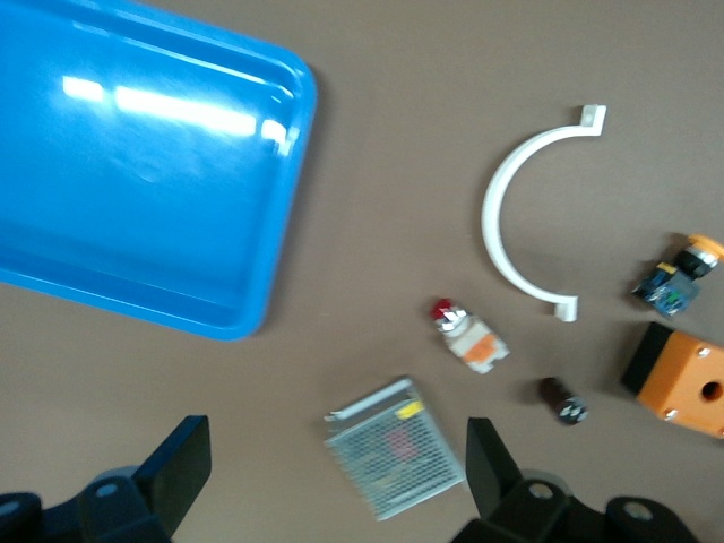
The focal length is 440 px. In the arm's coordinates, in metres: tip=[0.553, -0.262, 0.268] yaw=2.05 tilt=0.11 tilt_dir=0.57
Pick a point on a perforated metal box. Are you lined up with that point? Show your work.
Perforated metal box: pixel (388, 444)
Going straight down, the gripper lands at: (352, 284)
Gap right in the picture: about 0.032 m
Gap up in the picture: about -0.155 m
Picture right, in the arm's axes = (cos(yaw), sin(yaw)) = (cos(2.05), sin(2.05)) = (-0.461, 0.887)
Picture up, in the arm's axes = (-sin(yaw), cos(yaw)) = (-0.887, -0.461)
Move = gap right * picture right + gap up * picture up = 0.032 * (-0.461, 0.887) + (-0.155) * (-0.887, -0.461) = (0.123, 0.100) m
Target = tip + move = (0.553, -0.262) + (0.123, 0.100) = (0.676, -0.162) m
Distance to move = sqrt(0.123^2 + 0.100^2) = 0.159 m
Lined up (within 0.02 m)? 0.159 >= 0.02, so no
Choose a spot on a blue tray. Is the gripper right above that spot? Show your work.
Blue tray: pixel (154, 135)
Going straight down, the gripper lands at: (352, 284)
Gap right in the picture: about -0.176 m
Gap up in the picture: about 0.147 m
Picture right, in the arm's axes = (cos(yaw), sin(yaw)) = (cos(2.05), sin(2.05)) = (-0.461, 0.887)
Picture up, in the arm's axes = (-sin(yaw), cos(yaw)) = (-0.887, -0.461)
Move = gap right * picture right + gap up * picture up = -0.176 * (-0.461, 0.887) + 0.147 * (-0.887, -0.461) = (-0.049, -0.224) m
Target = tip + move = (0.553, -0.262) + (-0.049, -0.224) = (0.504, -0.486) m
Distance to move = sqrt((-0.049)^2 + (-0.224)^2) = 0.229 m
Lined up (within 0.02 m)? 0.229 >= 0.02, so no
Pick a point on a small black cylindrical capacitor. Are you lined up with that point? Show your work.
Small black cylindrical capacitor: pixel (569, 407)
Going straight down, the gripper lands at: (352, 284)
Gap right in the picture: about 0.206 m
Gap up in the picture: about -0.116 m
Picture right, in the arm's axes = (cos(yaw), sin(yaw)) = (cos(2.05), sin(2.05)) = (-0.461, 0.887)
Picture up, in the arm's axes = (-sin(yaw), cos(yaw)) = (-0.887, -0.461)
Move = gap right * picture right + gap up * picture up = 0.206 * (-0.461, 0.887) + (-0.116) * (-0.887, -0.461) = (0.008, 0.236) m
Target = tip + move = (0.553, -0.262) + (0.008, 0.236) = (0.561, -0.026) m
Distance to move = sqrt(0.008^2 + 0.236^2) = 0.236 m
Lined up (within 0.02 m)? 0.236 >= 0.02, so no
